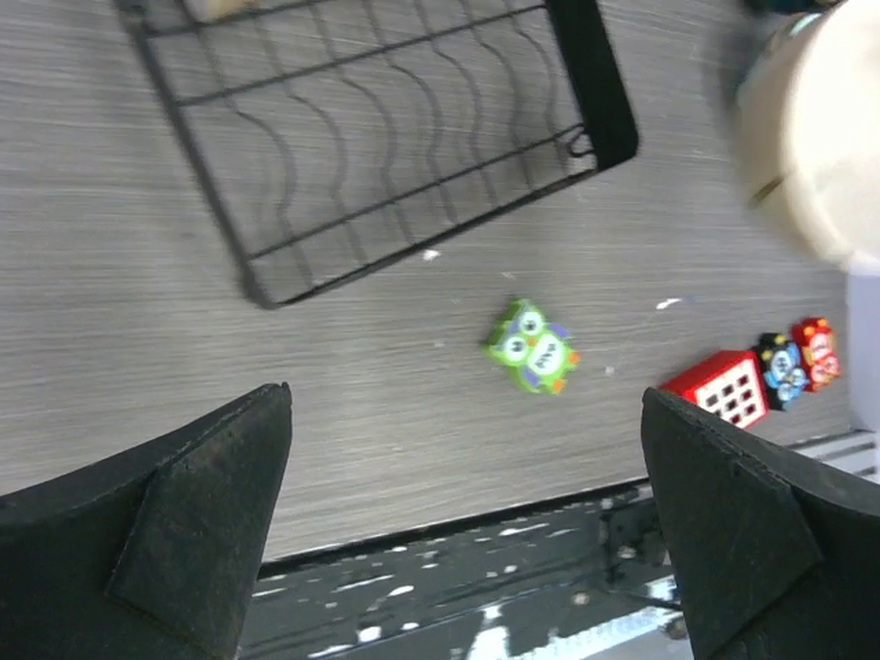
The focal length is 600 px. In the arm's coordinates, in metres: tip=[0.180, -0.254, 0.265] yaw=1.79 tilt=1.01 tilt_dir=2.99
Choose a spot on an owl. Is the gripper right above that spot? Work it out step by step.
Owl: pixel (528, 347)
Where the gripper would land: (262, 374)
Gap right in the picture ≈ 0.183 m
Gap up in the picture ≈ 0.019 m
Picture right, in the arm's axes = (cos(yaw), sin(yaw)) = (cos(1.79), sin(1.79)) = (-0.217, 0.976)
Picture up, in the arm's axes = (-sin(yaw), cos(yaw)) = (-0.976, -0.217)
Move = gap right * picture right + gap up * picture up = 0.183 * (-0.217, 0.976) + 0.019 * (-0.976, -0.217) = (-0.058, 0.174) m
Target = tip + move = (0.180, -0.254) + (-0.058, 0.174) = (0.122, -0.080) m
Length of the move = sqrt((-0.058)^2 + 0.174^2) = 0.183 m
Lined up (within 0.02 m)? 0.183 >= 0.02, so no
